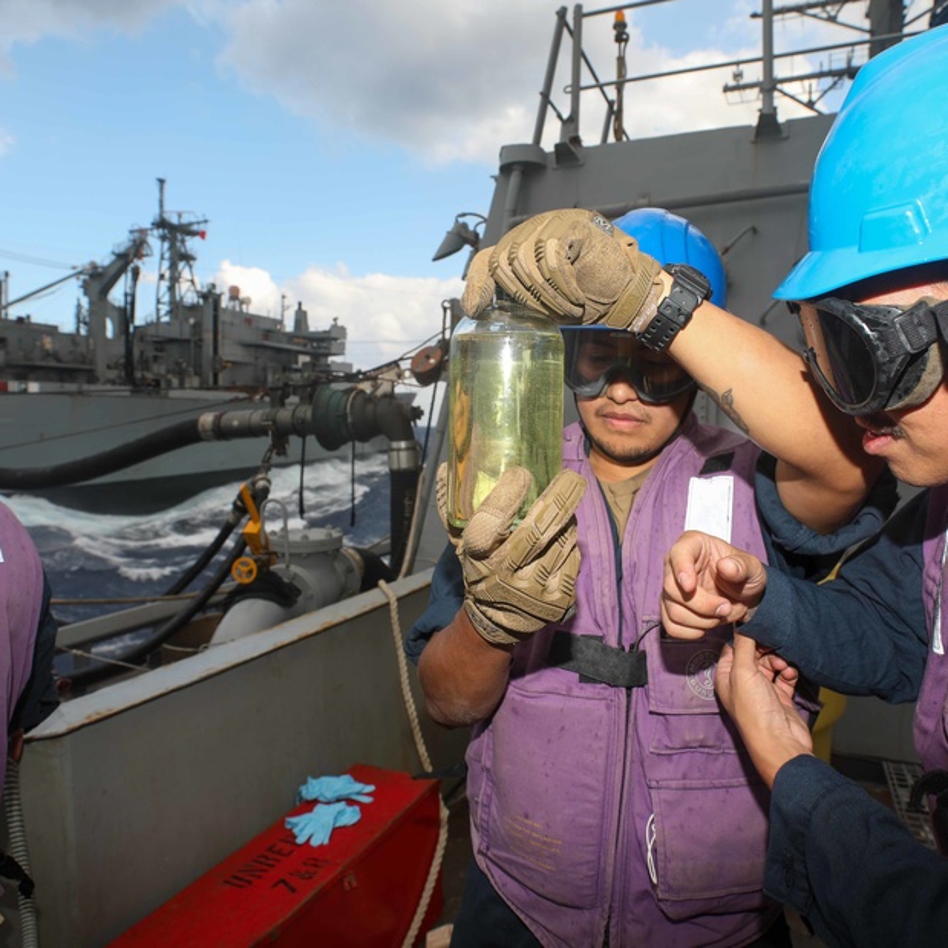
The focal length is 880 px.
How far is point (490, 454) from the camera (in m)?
0.762
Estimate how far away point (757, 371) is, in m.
0.745
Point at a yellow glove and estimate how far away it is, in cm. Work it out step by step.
Pixel: (568, 271)
Edge pixels: (472, 261), (660, 282)
Size in the image = sqrt((660 - 472)^2 + (282 - 261)^2) = 189 px
Physical size ≈ 15.9 cm
Depth = focal length * physical size / size in the image = 880 * 15.9 / 189 = 74.0 cm
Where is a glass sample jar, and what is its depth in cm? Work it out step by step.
Pixel: (501, 405)
Edge pixels: (464, 524), (516, 304)
Size in the image = sqrt((516 - 464)^2 + (524 - 304)^2) = 226 px
Physical size ≈ 20.5 cm
Depth = focal length * physical size / size in the image = 880 * 20.5 / 226 = 79.8 cm
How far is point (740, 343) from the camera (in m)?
0.753
